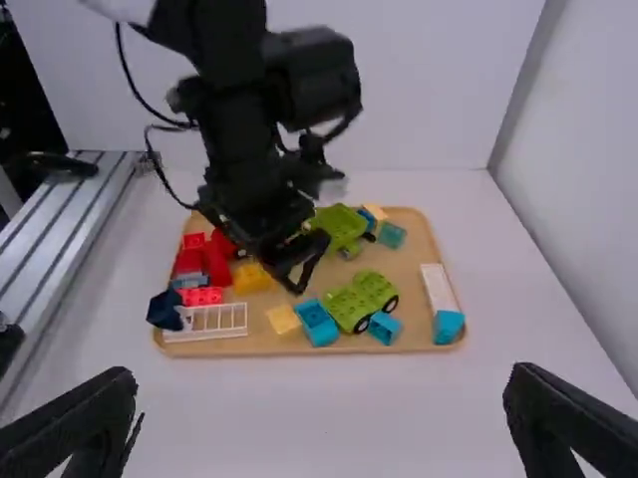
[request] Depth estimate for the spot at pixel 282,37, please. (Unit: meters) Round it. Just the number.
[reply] 0.29
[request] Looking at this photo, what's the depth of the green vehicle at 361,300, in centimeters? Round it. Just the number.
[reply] 49
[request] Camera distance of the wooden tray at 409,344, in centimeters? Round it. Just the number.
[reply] 47
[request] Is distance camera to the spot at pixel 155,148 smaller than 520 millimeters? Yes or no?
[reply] No
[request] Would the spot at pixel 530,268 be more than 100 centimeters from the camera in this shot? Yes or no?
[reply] No
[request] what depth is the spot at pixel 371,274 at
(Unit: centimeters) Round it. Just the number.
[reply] 51
